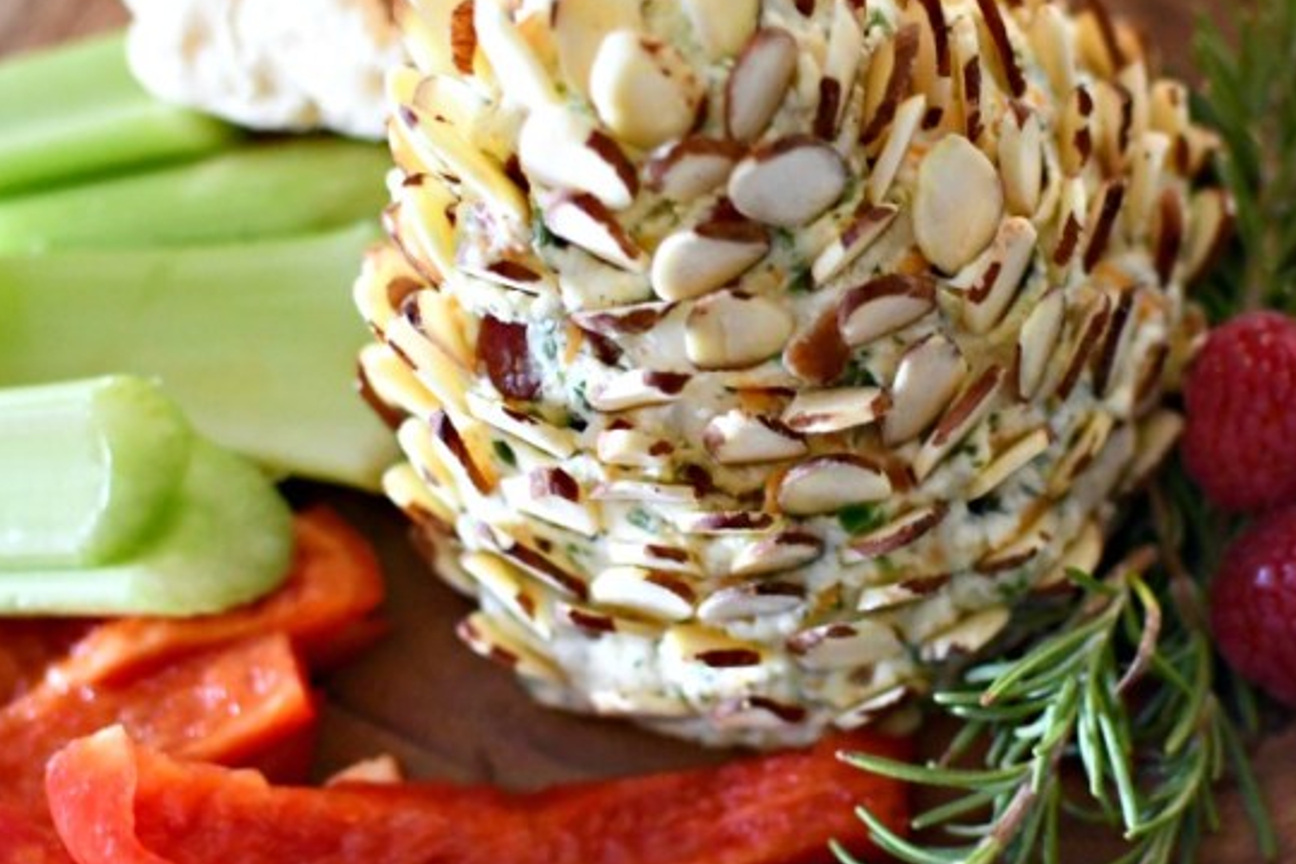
Along the camera's viewing axis, the red pepper strip located at (150,709) is 14 inches out.
The distance between the lens and the celery stick located at (147,579) is 14 inches.
